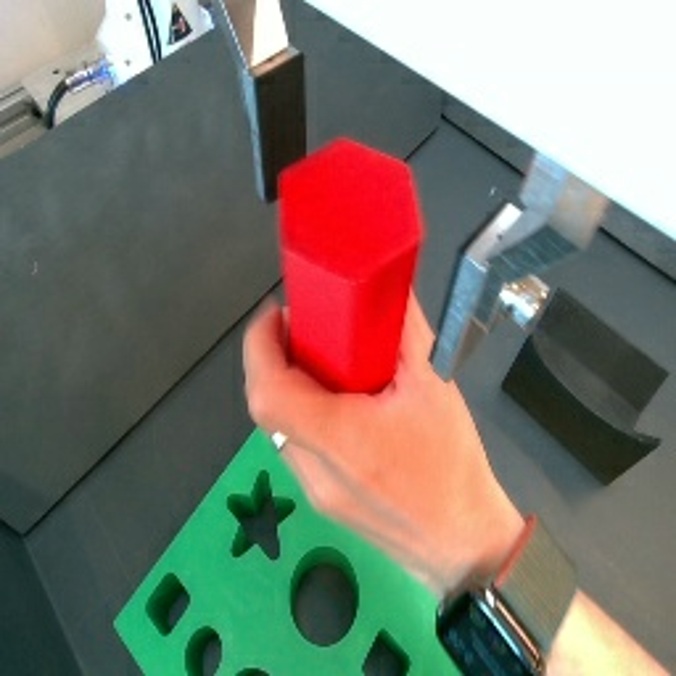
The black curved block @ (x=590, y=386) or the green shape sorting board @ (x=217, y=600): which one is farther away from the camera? the black curved block
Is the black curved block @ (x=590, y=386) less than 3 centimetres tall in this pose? no
